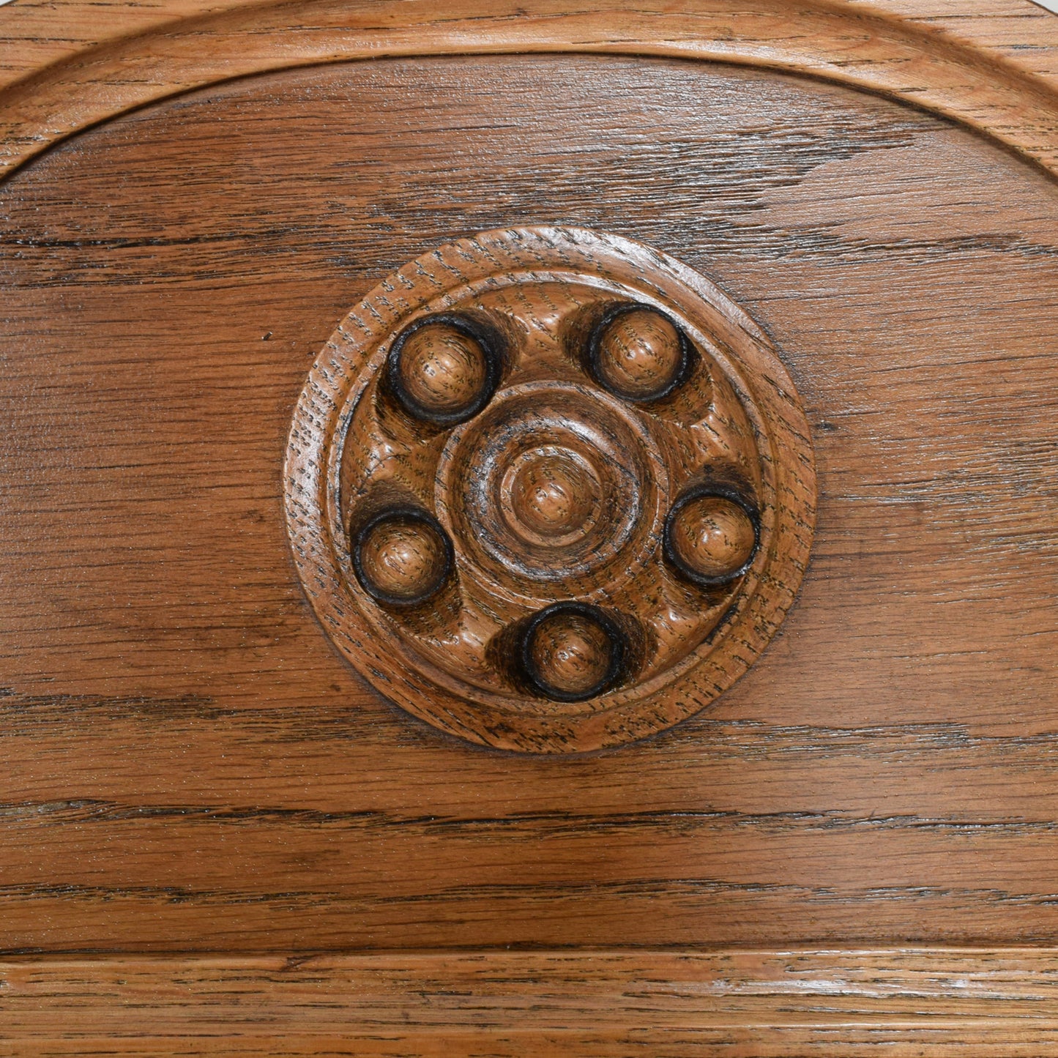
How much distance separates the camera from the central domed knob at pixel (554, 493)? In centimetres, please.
21.9 cm from the camera.

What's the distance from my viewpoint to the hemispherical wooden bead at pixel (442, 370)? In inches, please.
8.6 in, roughly.

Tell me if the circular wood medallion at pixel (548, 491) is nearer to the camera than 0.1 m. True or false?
false

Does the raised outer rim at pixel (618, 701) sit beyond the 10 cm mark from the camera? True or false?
true

